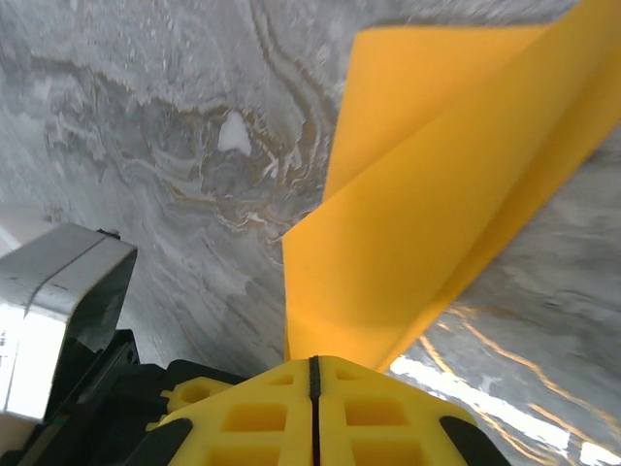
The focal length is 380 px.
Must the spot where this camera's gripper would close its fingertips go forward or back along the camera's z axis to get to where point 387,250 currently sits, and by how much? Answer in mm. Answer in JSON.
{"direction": "forward", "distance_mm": 21}

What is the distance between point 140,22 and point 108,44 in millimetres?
38

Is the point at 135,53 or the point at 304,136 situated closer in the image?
the point at 304,136

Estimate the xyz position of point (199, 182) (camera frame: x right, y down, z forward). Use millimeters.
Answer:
(-55, -25, 184)

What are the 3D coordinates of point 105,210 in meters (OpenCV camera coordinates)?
(-0.136, -0.015, 0.248)

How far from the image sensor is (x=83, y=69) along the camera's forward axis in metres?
0.246

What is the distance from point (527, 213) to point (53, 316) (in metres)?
0.123

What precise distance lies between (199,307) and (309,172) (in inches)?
3.88

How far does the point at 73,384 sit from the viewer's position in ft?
0.420

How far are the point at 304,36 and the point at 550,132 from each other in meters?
0.090

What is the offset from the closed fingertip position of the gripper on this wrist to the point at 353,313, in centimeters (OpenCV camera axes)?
(1.2, -1.0, 2.9)

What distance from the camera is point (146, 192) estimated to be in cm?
21.5

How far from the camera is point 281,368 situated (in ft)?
0.274

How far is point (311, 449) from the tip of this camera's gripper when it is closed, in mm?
34

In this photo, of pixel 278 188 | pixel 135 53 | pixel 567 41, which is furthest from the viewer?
pixel 135 53

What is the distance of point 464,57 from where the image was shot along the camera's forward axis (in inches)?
4.03

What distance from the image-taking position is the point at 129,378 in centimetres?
14.1

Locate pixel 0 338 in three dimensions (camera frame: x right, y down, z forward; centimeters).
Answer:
(-8.0, 2.7, 9.6)

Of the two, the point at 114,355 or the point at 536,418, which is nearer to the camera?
the point at 536,418

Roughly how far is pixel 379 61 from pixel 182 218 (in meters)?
0.125

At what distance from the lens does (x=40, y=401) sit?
10.4 cm

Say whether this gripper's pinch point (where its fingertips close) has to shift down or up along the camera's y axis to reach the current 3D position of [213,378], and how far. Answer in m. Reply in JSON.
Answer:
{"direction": "down", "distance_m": 0.023}

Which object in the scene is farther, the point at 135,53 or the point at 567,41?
the point at 135,53

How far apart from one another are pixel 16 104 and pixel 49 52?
8.7 centimetres

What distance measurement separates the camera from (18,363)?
0.099 m

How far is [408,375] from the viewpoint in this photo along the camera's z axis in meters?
0.126

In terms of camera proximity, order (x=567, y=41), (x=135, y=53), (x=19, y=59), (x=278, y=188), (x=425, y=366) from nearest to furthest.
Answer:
(x=567, y=41) < (x=425, y=366) < (x=278, y=188) < (x=135, y=53) < (x=19, y=59)
